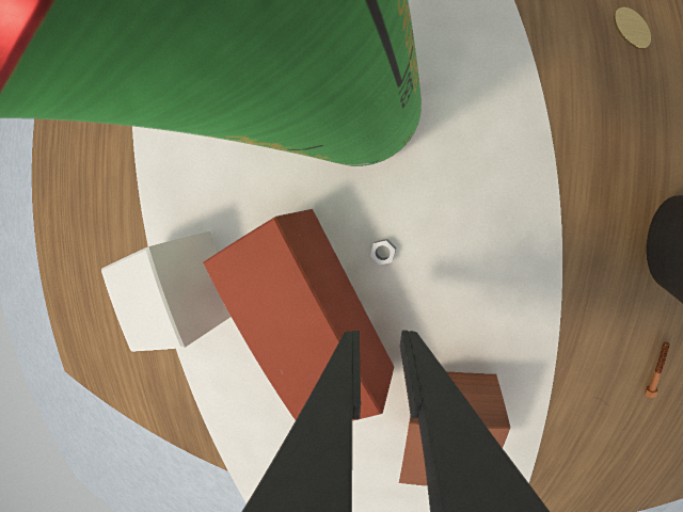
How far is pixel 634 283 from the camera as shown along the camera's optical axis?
10.8 centimetres

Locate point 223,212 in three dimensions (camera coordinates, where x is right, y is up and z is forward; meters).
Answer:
(-0.061, 0.022, 0.156)

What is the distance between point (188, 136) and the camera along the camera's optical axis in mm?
153

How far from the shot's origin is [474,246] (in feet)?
0.41

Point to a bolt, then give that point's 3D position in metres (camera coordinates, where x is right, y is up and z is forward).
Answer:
[651,387], at (0.177, -0.075, 0.107)

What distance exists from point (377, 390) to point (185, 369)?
0.14 meters

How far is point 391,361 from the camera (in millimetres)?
147

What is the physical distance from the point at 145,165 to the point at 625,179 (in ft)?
0.86

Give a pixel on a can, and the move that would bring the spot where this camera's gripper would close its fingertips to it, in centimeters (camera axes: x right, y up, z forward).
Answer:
(221, 70), offset (-2.3, 4.3, -7.5)

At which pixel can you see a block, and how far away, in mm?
[165,293], 121 mm

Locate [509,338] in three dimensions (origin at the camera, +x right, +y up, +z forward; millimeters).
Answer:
(78, -38, 130)

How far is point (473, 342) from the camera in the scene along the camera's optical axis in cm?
13.5

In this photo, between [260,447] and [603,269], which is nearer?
[603,269]

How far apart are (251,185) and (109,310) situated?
179 mm

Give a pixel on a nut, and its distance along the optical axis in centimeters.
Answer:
(378, 257), 13.5 centimeters

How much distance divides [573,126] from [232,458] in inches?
11.85

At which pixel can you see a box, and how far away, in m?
[298, 308], 0.112 m

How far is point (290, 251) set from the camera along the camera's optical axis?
0.11 m

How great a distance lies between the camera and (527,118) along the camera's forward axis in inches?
4.27

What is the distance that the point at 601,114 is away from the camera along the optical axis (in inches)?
3.89

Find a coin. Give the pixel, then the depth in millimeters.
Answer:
[623,35], 82 millimeters

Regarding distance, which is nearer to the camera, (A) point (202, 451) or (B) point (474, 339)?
(B) point (474, 339)

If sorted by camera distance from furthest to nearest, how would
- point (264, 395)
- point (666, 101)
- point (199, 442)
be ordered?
point (199, 442) → point (264, 395) → point (666, 101)
